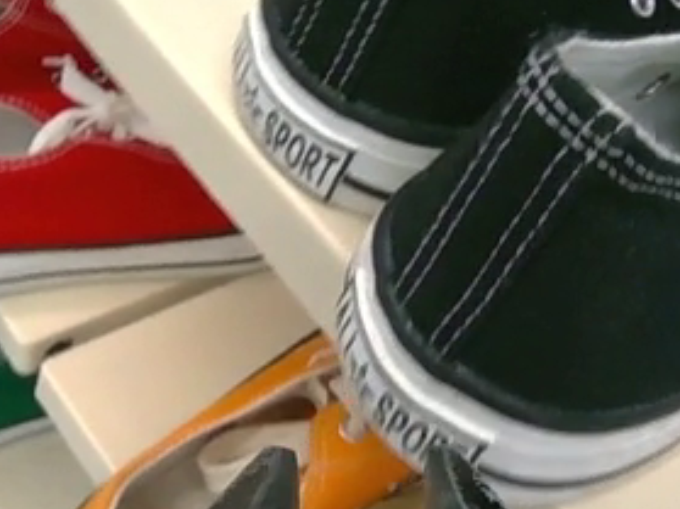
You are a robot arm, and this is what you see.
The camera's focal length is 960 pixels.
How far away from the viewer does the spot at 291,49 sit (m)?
approximately 0.191 m

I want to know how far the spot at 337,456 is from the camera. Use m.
approximately 0.327 m

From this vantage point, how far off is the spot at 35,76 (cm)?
approximately 41.5 cm

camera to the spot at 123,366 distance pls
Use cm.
approximately 39.8 cm

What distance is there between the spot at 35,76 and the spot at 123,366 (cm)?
approximately 12.8 cm

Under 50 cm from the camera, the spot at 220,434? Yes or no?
yes

